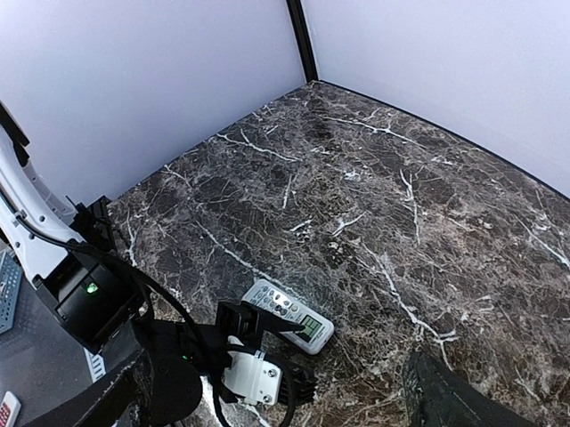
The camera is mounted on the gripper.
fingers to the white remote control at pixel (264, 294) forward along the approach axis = 264 mm
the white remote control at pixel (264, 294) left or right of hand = left
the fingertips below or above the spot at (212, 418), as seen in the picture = above
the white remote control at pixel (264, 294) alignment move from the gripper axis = 19 mm left, 191 mm down
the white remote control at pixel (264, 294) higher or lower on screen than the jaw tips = higher
